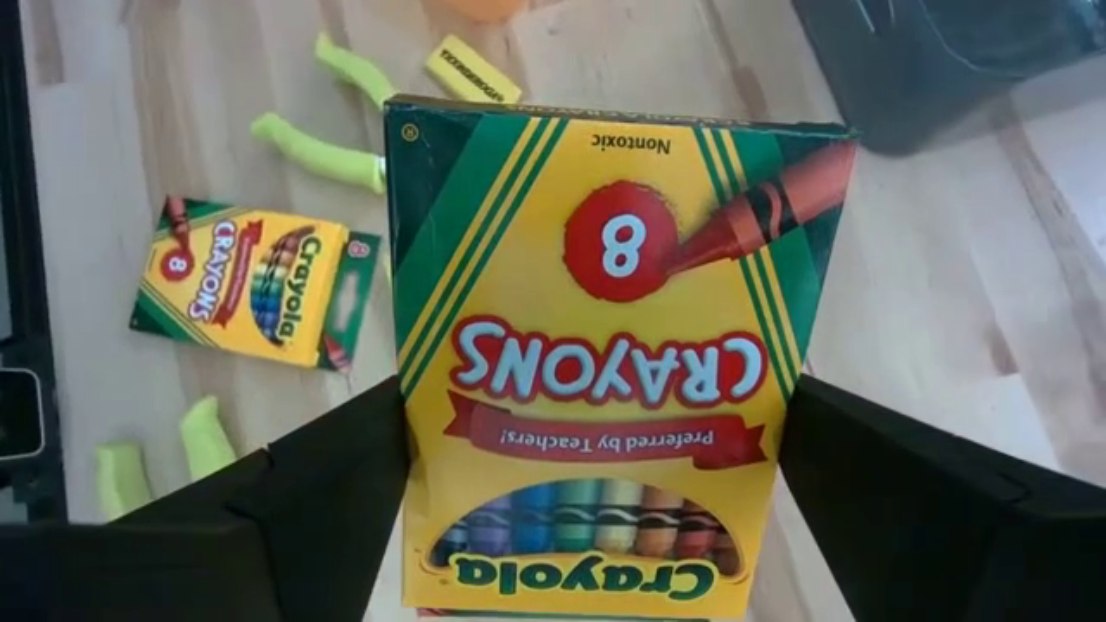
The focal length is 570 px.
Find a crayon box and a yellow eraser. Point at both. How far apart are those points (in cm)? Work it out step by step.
Crayon box: pixel (612, 239), depth: about 8.5 cm
Yellow eraser: pixel (474, 80), depth: about 28.1 cm
Difference across the image: about 11.3 cm
Depth difference = 28.1 - 8.5 = 19.6 cm
Straight-line distance = sqrt(difference across the image^2 + depth difference^2) = sqrt(11.3^2 + 19.6^2) = 22.6 cm
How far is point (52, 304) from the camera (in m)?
0.291
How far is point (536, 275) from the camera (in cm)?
8.6
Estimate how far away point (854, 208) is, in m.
0.264
